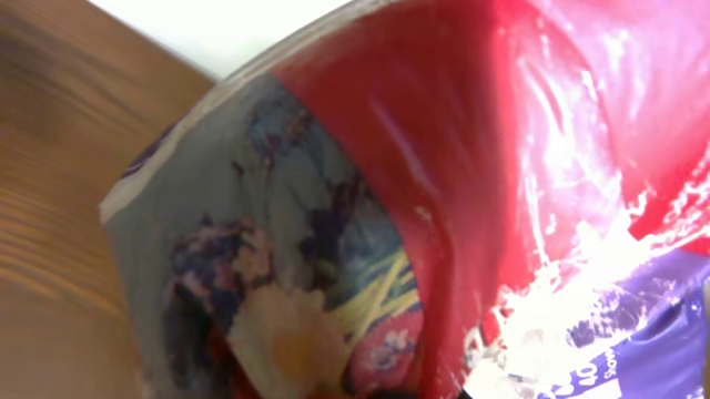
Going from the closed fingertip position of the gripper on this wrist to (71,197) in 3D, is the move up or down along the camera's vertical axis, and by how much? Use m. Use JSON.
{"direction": "up", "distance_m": 0.036}

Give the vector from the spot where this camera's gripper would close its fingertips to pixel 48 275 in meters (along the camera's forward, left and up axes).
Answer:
(0.248, 0.298, -0.039)

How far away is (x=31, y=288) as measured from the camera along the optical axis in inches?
13.13

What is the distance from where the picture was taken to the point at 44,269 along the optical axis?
34.4 centimetres

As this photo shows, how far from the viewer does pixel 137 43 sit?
0.484 meters

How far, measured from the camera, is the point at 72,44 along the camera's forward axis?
1.427ft

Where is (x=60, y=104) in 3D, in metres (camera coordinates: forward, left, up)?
(0.404, 0.337, 0.108)

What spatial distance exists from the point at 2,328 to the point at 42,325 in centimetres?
2.6

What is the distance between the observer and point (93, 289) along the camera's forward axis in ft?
1.181

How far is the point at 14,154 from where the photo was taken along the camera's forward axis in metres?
0.363

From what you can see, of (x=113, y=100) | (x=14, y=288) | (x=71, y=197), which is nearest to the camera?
(x=14, y=288)

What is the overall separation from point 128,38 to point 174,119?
0.129m

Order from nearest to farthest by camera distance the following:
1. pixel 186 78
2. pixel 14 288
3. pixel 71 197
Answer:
1. pixel 14 288
2. pixel 71 197
3. pixel 186 78

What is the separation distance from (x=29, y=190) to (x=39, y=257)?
71 millimetres

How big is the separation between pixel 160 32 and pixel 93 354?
1.320ft

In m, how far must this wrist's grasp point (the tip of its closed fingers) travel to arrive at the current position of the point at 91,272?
0.384

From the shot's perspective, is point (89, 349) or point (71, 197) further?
point (71, 197)

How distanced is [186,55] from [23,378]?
412mm

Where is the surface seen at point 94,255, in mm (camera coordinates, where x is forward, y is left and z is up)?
(371, 273, -58)

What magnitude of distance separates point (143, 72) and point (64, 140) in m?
0.137

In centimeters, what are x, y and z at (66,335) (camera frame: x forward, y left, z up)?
(33.5, 27.4, -12.7)

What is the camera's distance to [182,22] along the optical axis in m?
0.465

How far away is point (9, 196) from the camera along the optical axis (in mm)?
349

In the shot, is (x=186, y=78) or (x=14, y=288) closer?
(x=14, y=288)

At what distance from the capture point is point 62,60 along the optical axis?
0.422m

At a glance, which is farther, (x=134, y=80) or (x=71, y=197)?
(x=134, y=80)
